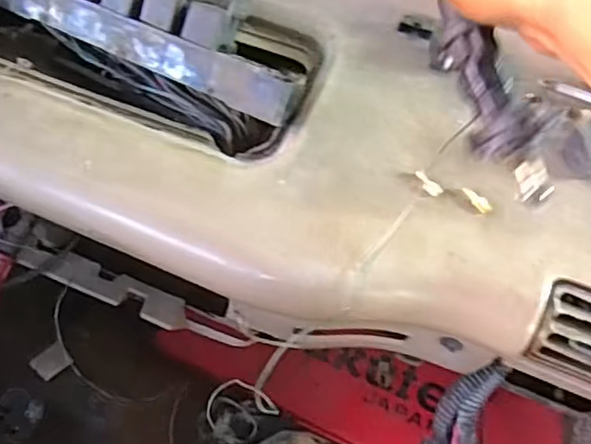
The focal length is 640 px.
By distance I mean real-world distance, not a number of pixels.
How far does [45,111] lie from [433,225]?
26.1cm

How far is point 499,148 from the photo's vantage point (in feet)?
1.012

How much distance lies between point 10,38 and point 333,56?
0.282 m

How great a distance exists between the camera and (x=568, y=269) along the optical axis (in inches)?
15.33

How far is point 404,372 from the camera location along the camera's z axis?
0.827 m

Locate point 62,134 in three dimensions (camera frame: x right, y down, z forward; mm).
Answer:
(-155, -59, 410)

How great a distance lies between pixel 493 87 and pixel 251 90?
0.172 metres

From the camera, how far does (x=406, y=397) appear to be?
82.2 cm

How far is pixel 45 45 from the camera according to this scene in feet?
1.735

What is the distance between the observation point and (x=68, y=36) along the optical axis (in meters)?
0.483

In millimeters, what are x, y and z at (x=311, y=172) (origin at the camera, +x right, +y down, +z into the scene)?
(8, -33, 409)

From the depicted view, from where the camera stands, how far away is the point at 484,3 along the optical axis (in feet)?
0.872

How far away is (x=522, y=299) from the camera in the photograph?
0.387m

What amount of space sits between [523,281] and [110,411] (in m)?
0.650

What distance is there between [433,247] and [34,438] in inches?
25.76

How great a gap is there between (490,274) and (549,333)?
0.148ft

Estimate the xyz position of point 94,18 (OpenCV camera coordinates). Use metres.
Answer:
(-0.151, -0.153, 0.461)

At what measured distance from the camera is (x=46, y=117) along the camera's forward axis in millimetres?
411
